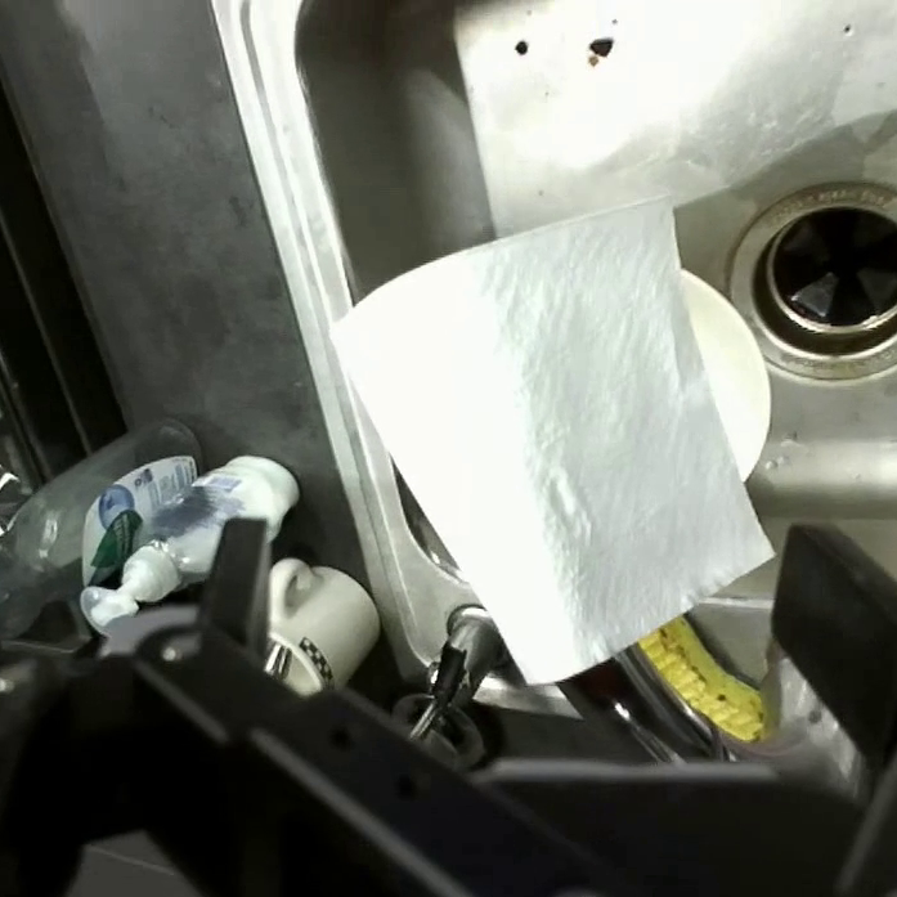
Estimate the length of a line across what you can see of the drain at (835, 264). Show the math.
Real span ≈ 11.5 cm
Edge pixels: (795, 196), (896, 365)
Span in the image = √((896 - 795)² + (365 - 196)²) = 197 px
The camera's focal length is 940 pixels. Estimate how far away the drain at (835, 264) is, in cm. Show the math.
Distance from the camera = focal length × real span / span in the image = 940 × 11.5 / 197 = 54.9 cm
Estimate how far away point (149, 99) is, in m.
0.563
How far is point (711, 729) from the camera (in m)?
0.341
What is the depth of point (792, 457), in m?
0.581
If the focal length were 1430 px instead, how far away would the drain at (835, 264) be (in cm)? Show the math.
Distance from the camera = focal length × real span / span in the image = 1430 × 11.5 / 197 = 83.5 cm
